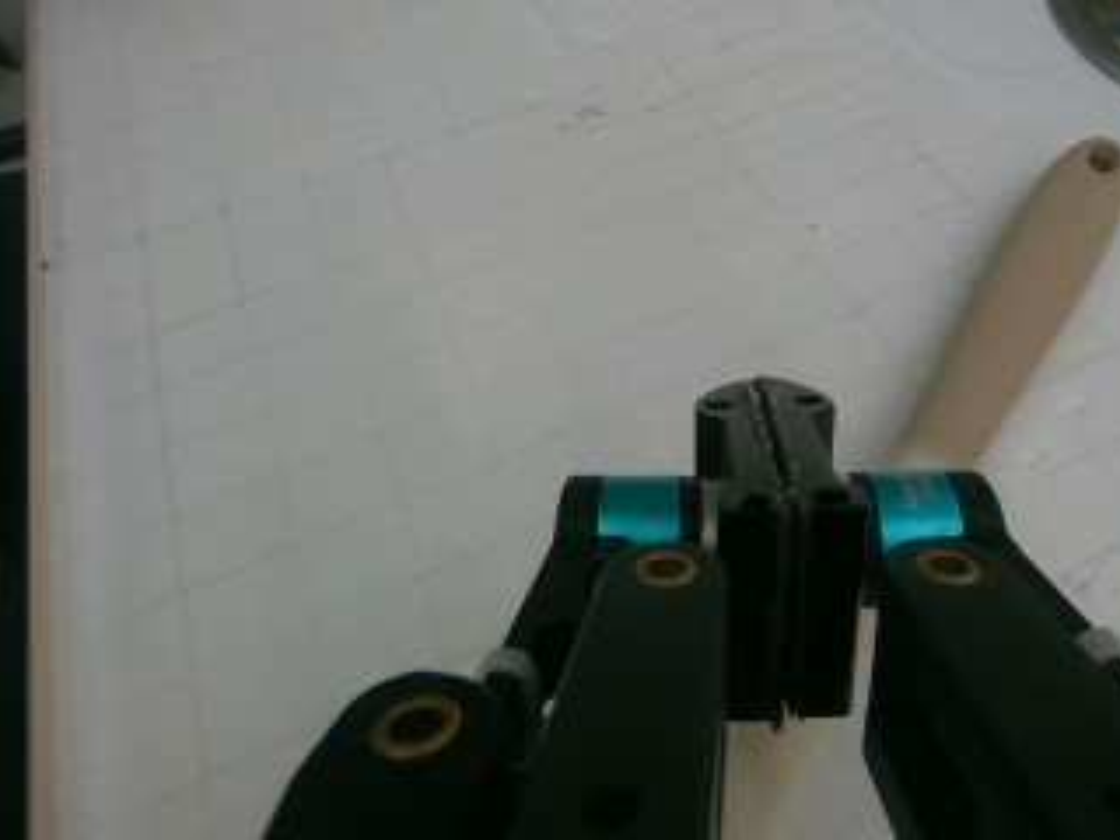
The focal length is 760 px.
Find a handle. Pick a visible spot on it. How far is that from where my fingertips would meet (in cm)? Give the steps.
Where the fingertips would meet: pixel (738, 463), depth ≈ 11.2 cm
Handle: pixel (1020, 278), depth ≈ 19.1 cm
Forward = object depth − fingertip depth = 19.1 − 11.2 = 7.9 cm
Right of the fingertips ≈ 7.7 cm
Down from the fingertips ≈ -4.2 cm
Total distance = √(forward² + right² + down²) = √(7.9² + 7.7² + (-4.2)²) = 11.8 cm
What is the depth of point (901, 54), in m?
0.25
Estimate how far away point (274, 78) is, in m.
0.26
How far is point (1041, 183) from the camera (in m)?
0.21
